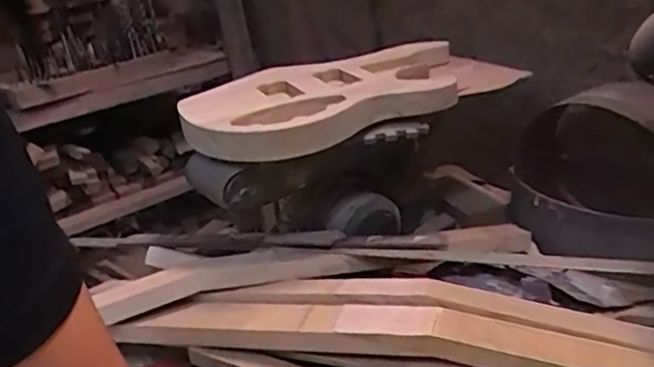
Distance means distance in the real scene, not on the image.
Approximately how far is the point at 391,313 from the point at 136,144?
142.6 centimetres

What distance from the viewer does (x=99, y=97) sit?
1.70 metres

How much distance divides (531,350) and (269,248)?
15.87 inches

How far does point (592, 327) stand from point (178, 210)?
136.9 cm

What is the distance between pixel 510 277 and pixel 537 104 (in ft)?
1.04

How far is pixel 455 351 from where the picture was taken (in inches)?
24.98

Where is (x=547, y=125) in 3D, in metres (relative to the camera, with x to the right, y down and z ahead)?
(0.389, -0.102, 1.041)

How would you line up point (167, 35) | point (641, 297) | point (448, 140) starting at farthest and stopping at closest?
point (167, 35)
point (448, 140)
point (641, 297)

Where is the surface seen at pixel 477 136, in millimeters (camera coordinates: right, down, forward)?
(324, -102, 1266)

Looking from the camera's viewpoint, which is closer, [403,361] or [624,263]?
[403,361]

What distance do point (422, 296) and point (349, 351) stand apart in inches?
4.19

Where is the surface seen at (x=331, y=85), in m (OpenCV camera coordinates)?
(0.007, -0.153, 0.917)

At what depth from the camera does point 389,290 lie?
73.5 centimetres

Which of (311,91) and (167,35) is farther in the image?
(167,35)

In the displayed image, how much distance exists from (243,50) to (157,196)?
53.2cm

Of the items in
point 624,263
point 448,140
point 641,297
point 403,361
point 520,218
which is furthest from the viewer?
point 448,140

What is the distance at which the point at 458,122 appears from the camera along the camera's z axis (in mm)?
1286

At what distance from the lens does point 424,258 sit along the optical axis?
0.82 m

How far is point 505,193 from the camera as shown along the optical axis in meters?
1.09

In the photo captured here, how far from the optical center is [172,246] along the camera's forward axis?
908 mm

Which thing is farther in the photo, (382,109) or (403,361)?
(382,109)

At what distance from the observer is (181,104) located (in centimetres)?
84.9

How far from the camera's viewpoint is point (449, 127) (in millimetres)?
1325
